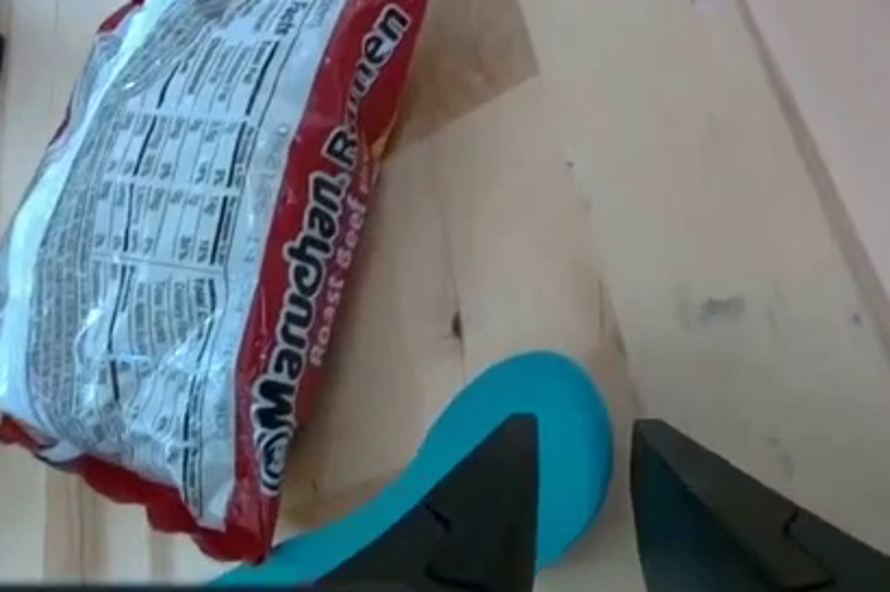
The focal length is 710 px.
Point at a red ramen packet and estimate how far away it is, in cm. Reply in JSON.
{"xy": [185, 235], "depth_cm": 14.0}
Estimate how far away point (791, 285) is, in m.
0.119
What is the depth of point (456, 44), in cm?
16.9
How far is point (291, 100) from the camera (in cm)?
14.3
